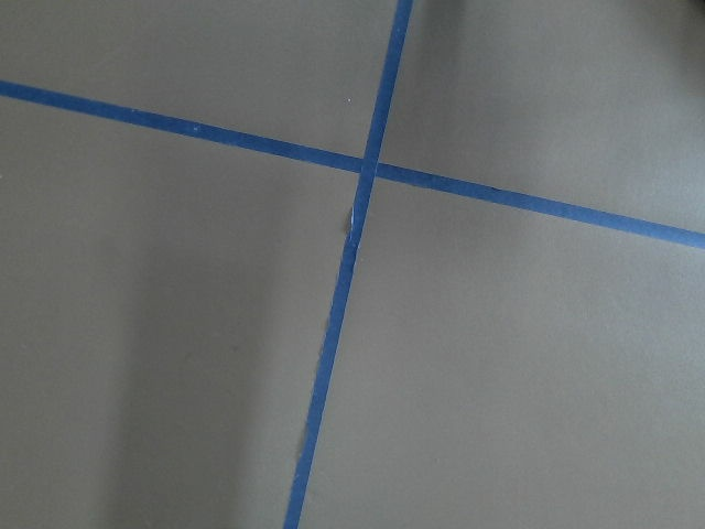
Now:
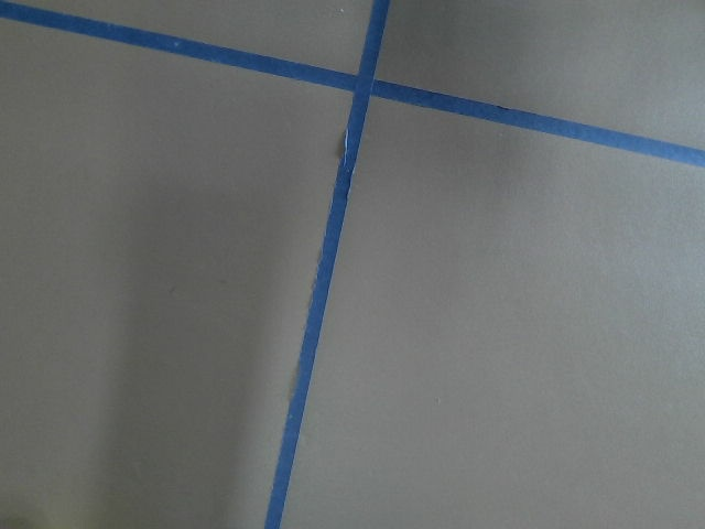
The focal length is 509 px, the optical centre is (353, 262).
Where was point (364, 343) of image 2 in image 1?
[367, 406]
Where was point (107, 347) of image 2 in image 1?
[124, 410]
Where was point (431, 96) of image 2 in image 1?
[430, 178]
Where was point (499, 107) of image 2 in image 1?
[492, 188]
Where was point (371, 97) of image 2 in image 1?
[376, 178]
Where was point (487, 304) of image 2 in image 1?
[482, 369]
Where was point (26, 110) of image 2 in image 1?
[53, 188]
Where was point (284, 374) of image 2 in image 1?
[292, 435]
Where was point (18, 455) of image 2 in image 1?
[35, 514]
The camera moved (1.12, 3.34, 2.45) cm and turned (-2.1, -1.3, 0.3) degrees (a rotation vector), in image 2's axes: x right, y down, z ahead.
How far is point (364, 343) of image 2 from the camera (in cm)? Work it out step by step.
In image 1: (367, 406)
Lens distortion: small
Corrected for the turn = (367, 406) rotated by (2.1, 1.3, -0.3) degrees = (379, 386)
Shift in y = 386 - 343 = 43 px
Pixels from centre = 386 - 262 = 124 px
Depth = (focal length * move down - pixels from centre * move ahead) / shift = (509 * 3.34 - 124 * 2.45) / 43 = (1700.06 - 303.8) / 43 = 1396.26 / 43 = 32.5 cm
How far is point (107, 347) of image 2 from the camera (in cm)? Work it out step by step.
In image 1: (124, 410)
Lens distortion: small
Corrected for the turn = (124, 410) rotated by (2.1, 1.3, -0.3) degrees = (141, 390)
Shift in y = 390 - 347 = 43 px
Pixels from centre = 390 - 262 = 128 px
Depth = (focal length * move down - pixels from centre * move ahead) / shift = (509 * 3.34 - 128 * 2.45) / 43 = (1700.06 - 313.6) / 43 = 1386.46 / 43 = 32.2 cm
